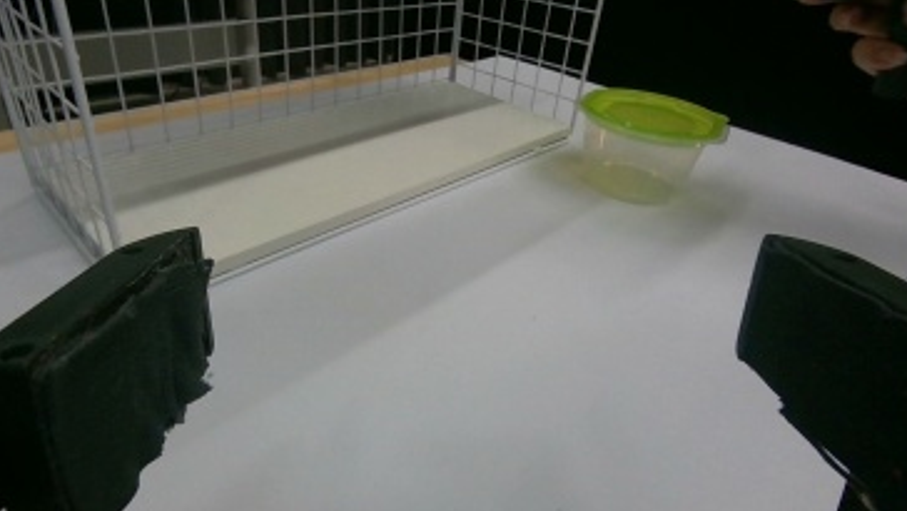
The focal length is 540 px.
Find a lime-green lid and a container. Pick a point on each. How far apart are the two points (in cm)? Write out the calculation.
Lime-green lid: at (671, 115), depth ≈ 42.0 cm
Container: at (634, 158), depth ≈ 39.1 cm
Gap in the image plane ≈ 5.6 cm
Depth gap = 42.0 − 39.1 = 2.9 cm
Distance = √(gap in the image plane² + depth gap²) = √(5.6² + 2.9²) = 6.3 cm
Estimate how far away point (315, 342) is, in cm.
25.7
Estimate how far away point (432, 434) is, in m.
0.218
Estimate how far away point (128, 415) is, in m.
0.065
